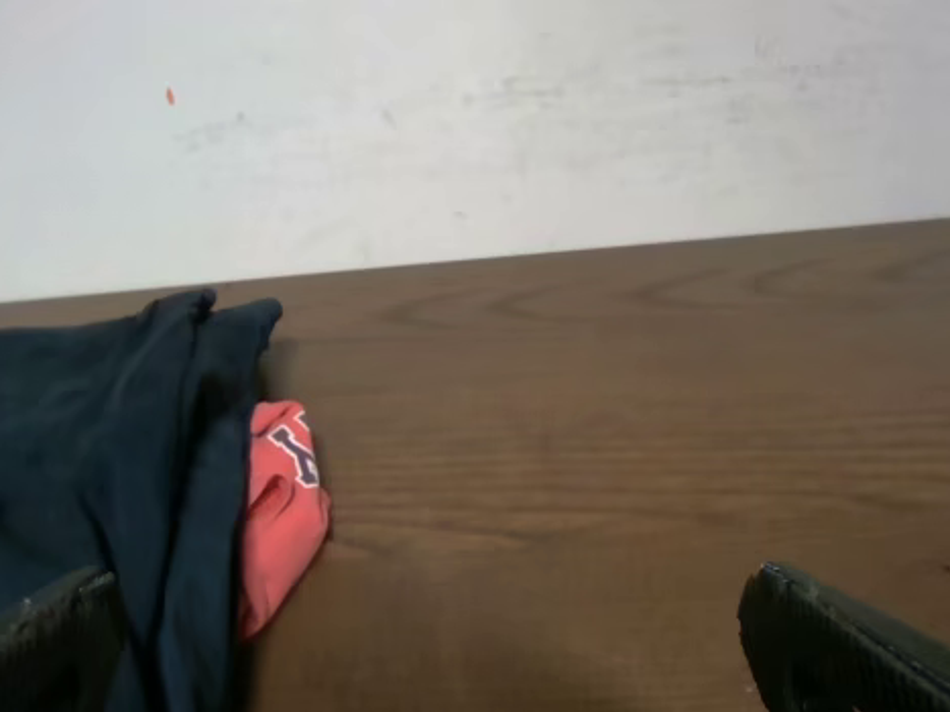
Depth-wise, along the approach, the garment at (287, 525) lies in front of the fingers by 17 cm.
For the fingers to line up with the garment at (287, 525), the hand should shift 7 cm left.
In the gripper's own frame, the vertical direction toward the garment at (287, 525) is down.
